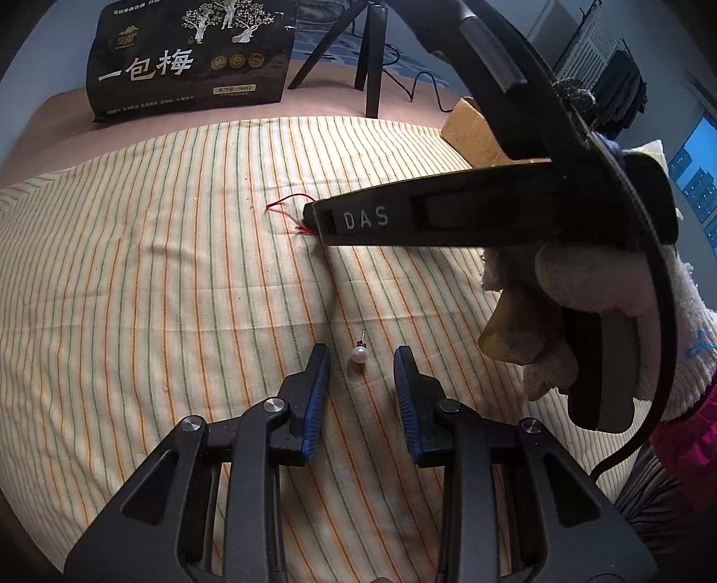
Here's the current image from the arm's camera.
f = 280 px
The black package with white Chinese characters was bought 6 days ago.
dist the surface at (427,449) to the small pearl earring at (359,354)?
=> 2.8 in
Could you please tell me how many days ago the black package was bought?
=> The black package was bought 6 days ago.
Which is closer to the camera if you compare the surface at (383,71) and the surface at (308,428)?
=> the surface at (308,428)
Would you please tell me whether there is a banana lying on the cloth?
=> No, there isn't.
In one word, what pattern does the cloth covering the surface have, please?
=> Striped
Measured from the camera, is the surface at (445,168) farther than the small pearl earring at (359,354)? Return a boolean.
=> true
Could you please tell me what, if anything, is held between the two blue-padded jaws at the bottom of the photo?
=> Nothing; the jaws are open.
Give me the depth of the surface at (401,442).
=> 4.6 in
